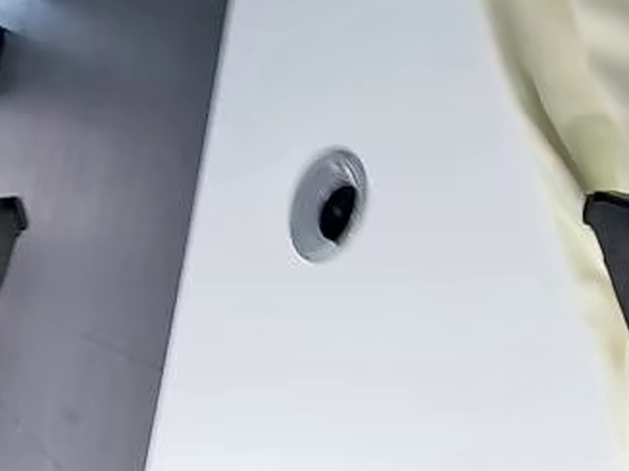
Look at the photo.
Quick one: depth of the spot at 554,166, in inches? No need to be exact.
~9 in.
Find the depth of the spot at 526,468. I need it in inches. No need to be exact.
~8 in.
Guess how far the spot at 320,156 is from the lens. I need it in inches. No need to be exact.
~15 in.
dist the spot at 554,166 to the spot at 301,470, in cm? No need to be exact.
~20 cm.
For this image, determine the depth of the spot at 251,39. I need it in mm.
~516 mm.
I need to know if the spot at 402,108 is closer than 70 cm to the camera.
Yep.
